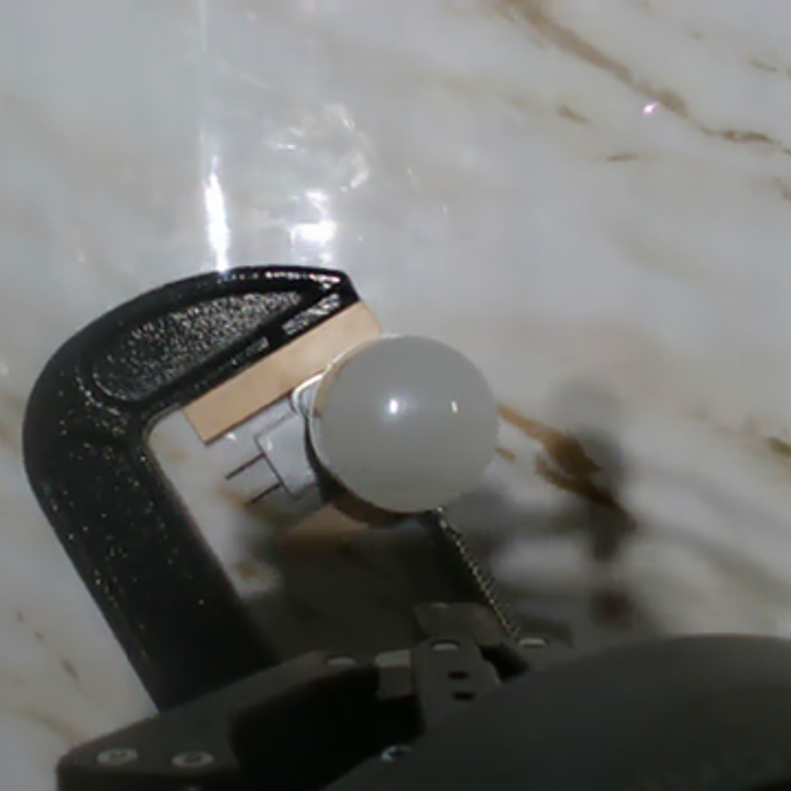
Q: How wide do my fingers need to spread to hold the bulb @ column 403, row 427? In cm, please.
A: 5.0 cm or so.
